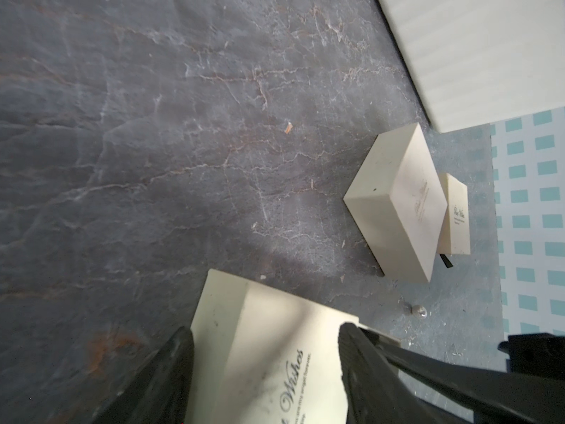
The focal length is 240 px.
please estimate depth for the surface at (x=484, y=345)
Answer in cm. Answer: 46.8 centimetres.
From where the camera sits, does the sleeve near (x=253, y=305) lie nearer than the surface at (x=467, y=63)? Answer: Yes.
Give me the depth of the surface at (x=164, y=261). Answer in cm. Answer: 10.0 centimetres.
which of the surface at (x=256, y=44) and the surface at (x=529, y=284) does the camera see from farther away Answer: The surface at (x=529, y=284).
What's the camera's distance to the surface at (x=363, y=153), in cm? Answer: 21.8 centimetres.
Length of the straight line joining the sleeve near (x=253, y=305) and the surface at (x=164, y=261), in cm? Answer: 4.4 centimetres.
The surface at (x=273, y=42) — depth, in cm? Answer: 15.1 centimetres.
